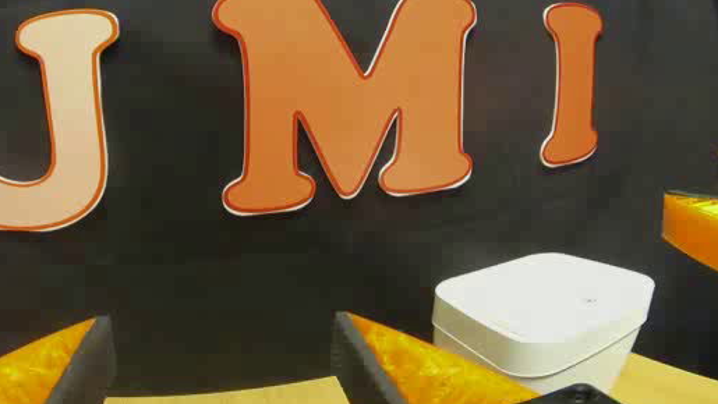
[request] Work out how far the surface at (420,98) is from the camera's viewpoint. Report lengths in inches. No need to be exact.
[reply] 21in
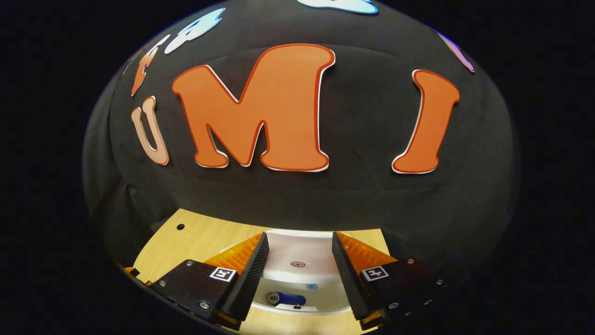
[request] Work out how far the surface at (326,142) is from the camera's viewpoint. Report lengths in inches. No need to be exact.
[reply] 11in
